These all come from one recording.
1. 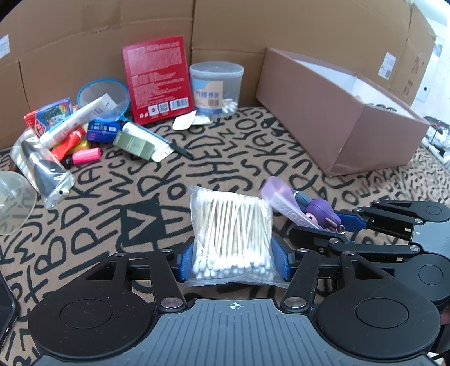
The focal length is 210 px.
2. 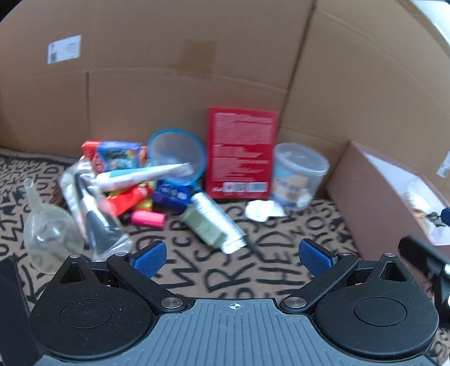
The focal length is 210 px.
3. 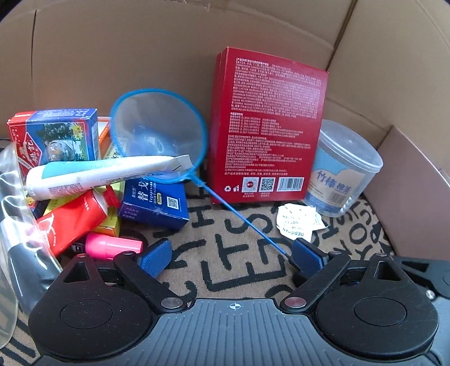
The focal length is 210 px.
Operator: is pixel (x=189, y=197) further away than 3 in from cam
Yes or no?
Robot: yes
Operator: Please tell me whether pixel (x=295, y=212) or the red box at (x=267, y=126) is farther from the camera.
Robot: pixel (x=295, y=212)
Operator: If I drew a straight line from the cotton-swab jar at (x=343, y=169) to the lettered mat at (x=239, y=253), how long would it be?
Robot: ~5.0 in
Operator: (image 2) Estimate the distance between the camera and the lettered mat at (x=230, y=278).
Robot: ~8.8 in
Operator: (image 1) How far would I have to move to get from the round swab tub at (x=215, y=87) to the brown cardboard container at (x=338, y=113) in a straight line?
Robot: ~7.3 in
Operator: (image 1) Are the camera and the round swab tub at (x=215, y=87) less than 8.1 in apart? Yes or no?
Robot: no
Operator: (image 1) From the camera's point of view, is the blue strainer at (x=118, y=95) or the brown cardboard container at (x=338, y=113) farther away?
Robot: the blue strainer
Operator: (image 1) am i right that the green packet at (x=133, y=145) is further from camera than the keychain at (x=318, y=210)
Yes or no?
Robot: yes
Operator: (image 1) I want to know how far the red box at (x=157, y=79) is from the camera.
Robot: ~11.1 in
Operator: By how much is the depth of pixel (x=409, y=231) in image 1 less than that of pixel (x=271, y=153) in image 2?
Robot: 7.2 in
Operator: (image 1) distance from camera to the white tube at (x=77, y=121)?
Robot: ~8.8 in
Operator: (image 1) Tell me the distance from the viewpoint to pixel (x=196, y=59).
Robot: ~12.9 in
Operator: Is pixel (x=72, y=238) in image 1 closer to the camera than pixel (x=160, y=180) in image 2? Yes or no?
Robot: yes
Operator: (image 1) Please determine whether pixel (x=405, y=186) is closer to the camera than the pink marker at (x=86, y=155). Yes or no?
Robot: no
